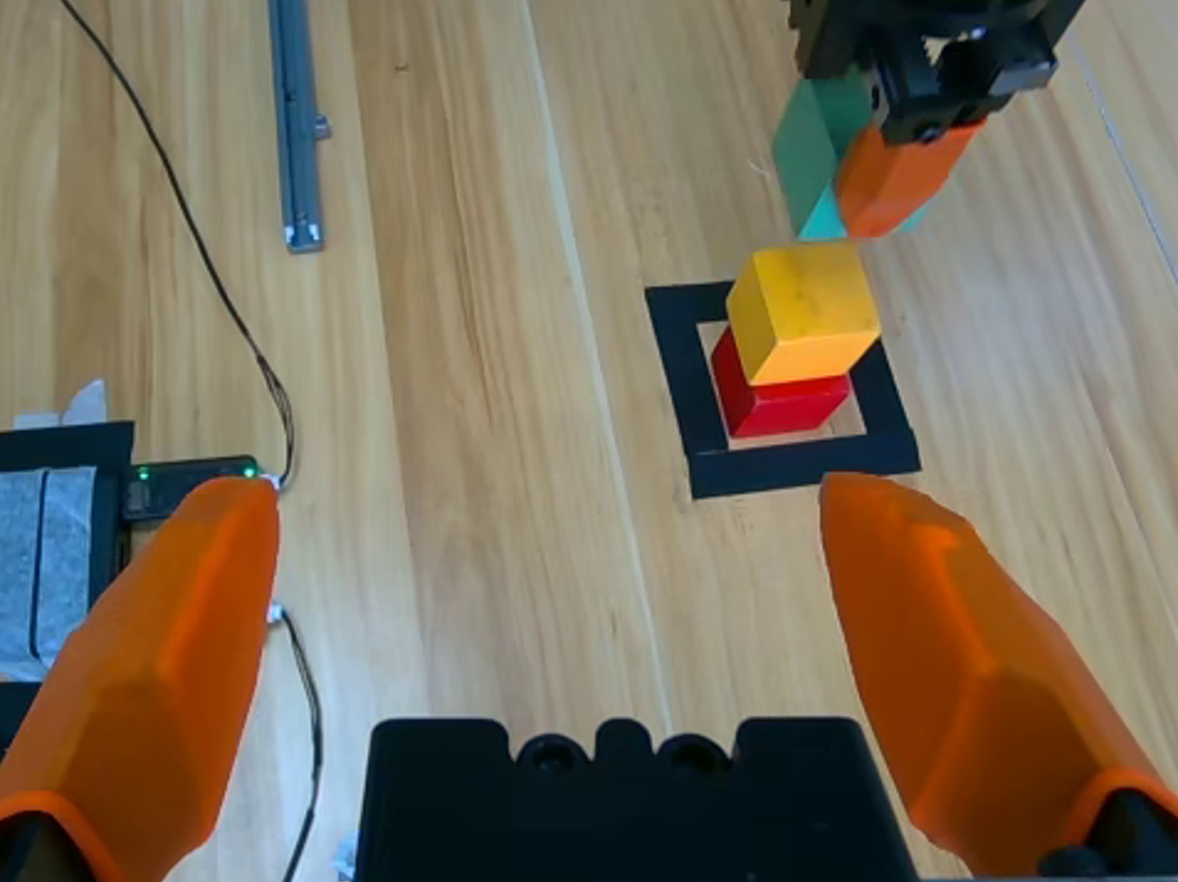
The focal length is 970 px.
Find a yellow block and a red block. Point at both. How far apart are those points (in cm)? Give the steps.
Yellow block: pixel (801, 310), depth ≈ 35.0 cm
Red block: pixel (791, 408), depth ≈ 39.2 cm
Gap in the image plane ≈ 3.5 cm
Depth gap = 39.2 − 35.0 = 4.2 cm
Total distance = √(gap in the image plane² + depth gap²) = √(3.5² + 4.2²) = 5.5 cm
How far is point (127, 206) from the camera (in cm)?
44.2
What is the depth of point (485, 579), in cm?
39.1
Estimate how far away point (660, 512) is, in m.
0.404
